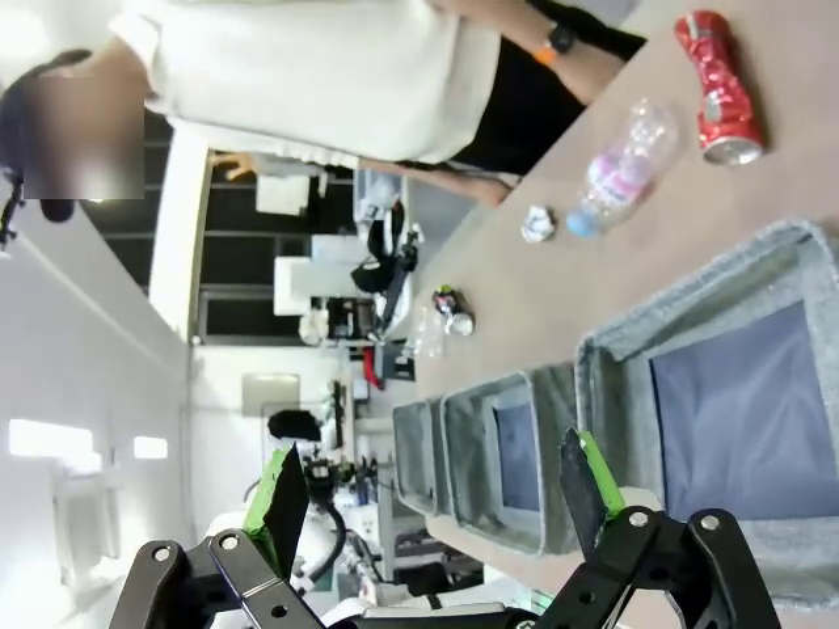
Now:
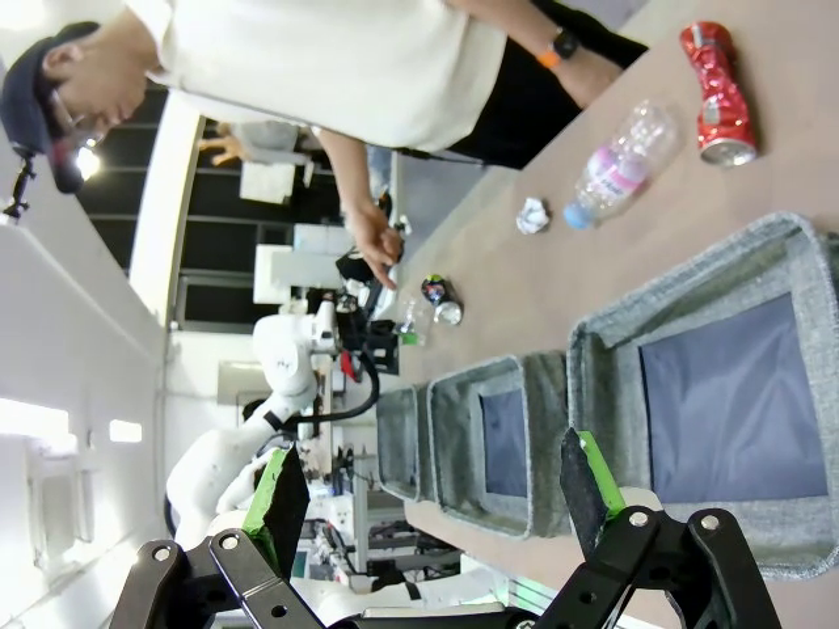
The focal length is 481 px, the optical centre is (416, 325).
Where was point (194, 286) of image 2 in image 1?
[215, 300]
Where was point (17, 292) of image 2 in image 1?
[35, 316]
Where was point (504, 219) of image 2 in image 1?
[509, 228]
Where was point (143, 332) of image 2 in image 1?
[165, 348]
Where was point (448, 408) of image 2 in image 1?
[463, 422]
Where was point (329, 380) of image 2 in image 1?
[351, 390]
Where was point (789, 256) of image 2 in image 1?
[801, 263]
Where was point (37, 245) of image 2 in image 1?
[53, 268]
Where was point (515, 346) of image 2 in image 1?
[527, 359]
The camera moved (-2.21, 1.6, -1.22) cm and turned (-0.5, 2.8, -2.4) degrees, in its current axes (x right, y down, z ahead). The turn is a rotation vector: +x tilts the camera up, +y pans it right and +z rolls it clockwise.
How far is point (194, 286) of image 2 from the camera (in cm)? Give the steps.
In image 1: (215, 300)
Lens distortion: too large to triangulate
Estimated depth ≈ 511.8 cm
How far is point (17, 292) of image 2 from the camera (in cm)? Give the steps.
In image 1: (35, 316)
Lens distortion: too large to triangulate
Estimated depth ≈ 184.2 cm
